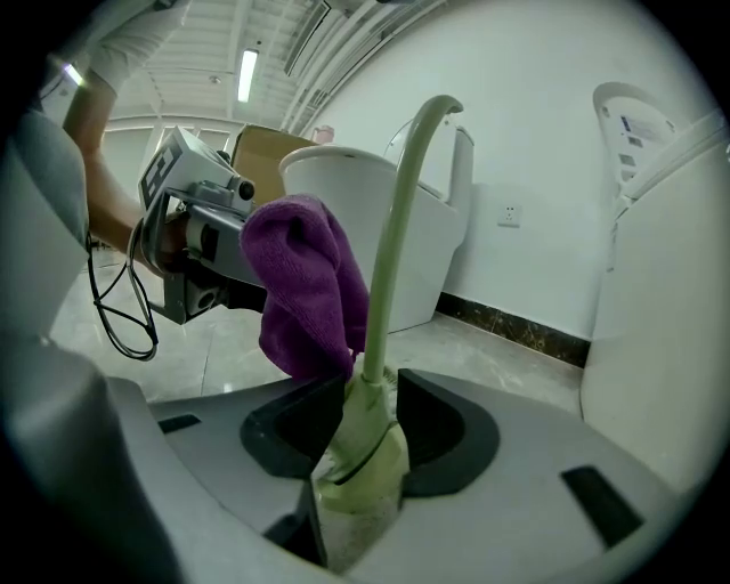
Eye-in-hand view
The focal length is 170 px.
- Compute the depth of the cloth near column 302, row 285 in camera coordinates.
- The depth of the cloth near column 302, row 285 is 77mm.
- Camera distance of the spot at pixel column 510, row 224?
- Seen from the camera, the spot at pixel column 510, row 224 lies at a depth of 500mm.
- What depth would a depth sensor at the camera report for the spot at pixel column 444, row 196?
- The distance from the camera to the spot at pixel column 444, row 196 is 448mm.
